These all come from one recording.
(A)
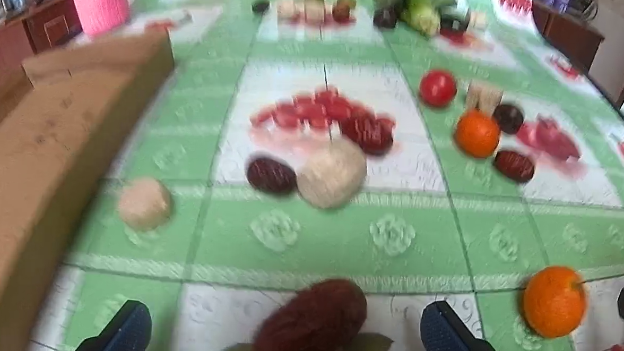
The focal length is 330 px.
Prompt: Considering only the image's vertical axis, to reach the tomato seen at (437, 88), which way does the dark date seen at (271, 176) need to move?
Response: up

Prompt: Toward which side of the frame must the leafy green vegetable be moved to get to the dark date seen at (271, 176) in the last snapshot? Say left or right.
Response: left

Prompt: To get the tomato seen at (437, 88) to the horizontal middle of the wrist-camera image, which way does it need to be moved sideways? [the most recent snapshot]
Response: left

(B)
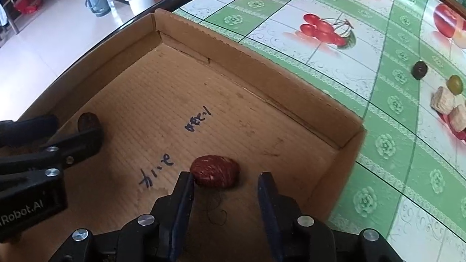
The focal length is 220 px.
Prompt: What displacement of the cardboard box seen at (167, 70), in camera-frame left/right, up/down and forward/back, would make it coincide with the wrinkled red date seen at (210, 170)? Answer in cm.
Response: right 4.2 centimeters; down 7.2 centimeters; back 6.7 centimeters

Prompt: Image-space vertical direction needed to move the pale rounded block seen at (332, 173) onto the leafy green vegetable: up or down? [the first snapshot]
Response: up

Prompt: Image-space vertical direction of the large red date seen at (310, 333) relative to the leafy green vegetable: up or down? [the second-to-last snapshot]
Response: down

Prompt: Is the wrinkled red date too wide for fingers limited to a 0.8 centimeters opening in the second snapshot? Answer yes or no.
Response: yes

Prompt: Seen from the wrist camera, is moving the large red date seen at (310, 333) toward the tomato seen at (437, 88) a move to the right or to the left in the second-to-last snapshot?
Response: right

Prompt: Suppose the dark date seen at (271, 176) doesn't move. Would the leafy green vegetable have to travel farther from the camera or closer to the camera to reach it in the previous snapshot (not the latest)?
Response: closer

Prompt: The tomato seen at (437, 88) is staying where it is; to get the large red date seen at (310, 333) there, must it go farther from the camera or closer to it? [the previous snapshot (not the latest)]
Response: farther

